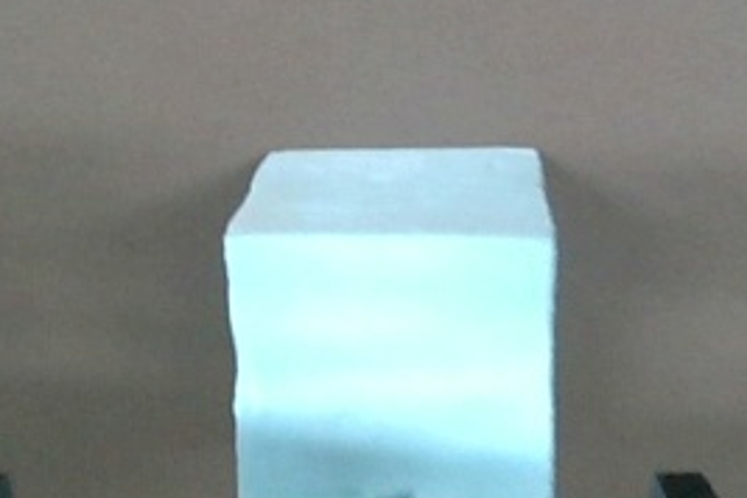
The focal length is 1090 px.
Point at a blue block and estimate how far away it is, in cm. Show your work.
Location: (395, 334)
Opposite edges: (230, 337), (555, 337)
Apparent span = 555 - 230 = 325 px
Real span ~ 6.0 cm
Depth = focal length * real span / apparent span = 1090 * 6.0 / 325 = 20.1 cm
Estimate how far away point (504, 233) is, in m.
0.197
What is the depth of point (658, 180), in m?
0.251
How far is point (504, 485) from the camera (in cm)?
20.4
